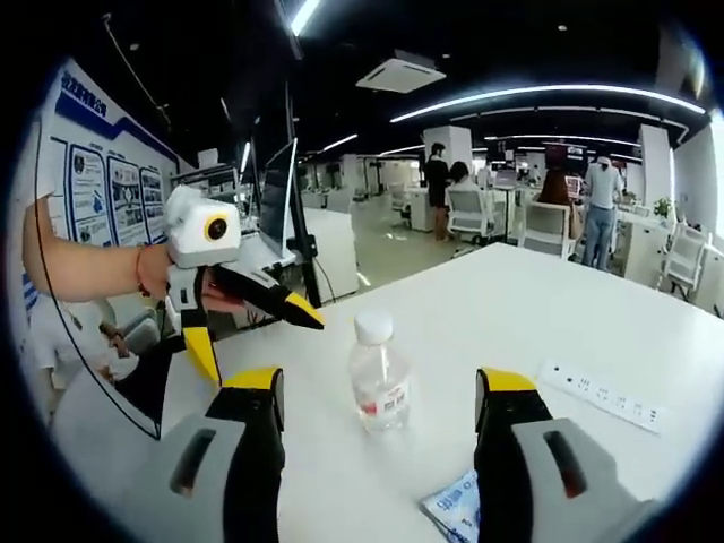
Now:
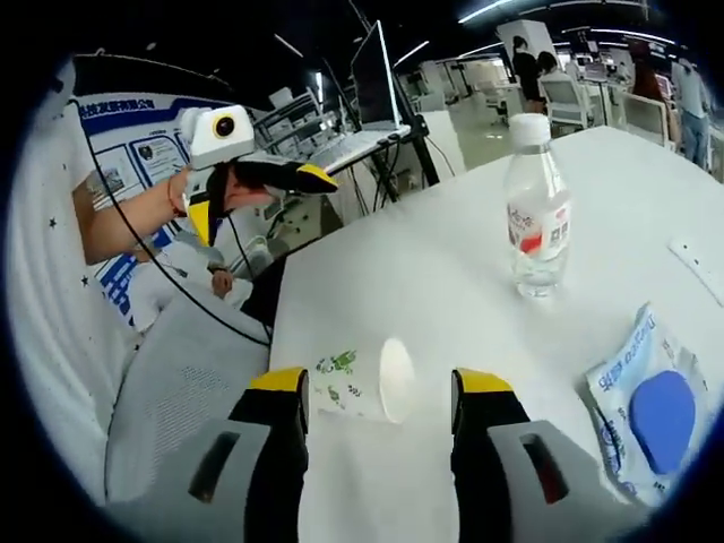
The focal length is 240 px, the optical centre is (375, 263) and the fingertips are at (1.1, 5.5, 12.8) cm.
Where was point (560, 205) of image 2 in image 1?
[394, 386]
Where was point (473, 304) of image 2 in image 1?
[327, 440]
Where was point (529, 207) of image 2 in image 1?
[366, 387]
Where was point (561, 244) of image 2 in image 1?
[398, 408]
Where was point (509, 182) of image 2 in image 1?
[353, 358]
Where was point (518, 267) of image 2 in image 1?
[364, 417]
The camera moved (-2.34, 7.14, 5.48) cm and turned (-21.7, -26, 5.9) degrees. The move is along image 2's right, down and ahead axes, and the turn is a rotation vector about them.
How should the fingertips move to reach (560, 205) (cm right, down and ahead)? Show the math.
In image 1: (394, 386)
Lens distortion: too large to triangulate
Depth by eye ~ 13.3 cm
Right of the camera ~ 13.6 cm
Down from the camera ~ -4.3 cm
From the fingertips = (right, down, depth) - fingertips = (13.6, -4.3, 13.3) - (1.1, 5.5, 12.8) = (12.5, -9.8, 0.5) cm
If I closed now, would that point be between the fingertips? no
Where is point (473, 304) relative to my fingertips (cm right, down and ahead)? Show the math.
In image 1: (327, 440)
Lens distortion: too large to triangulate
Depth by eye ~ 23.9 cm
Right of the camera ~ 10.5 cm
Down from the camera ~ 4.4 cm
From the fingertips = (right, down, depth) - fingertips = (10.5, 4.4, 23.9) - (1.1, 5.5, 12.8) = (9.4, -1.1, 11.1) cm
If I closed now, would that point be between the fingertips? no
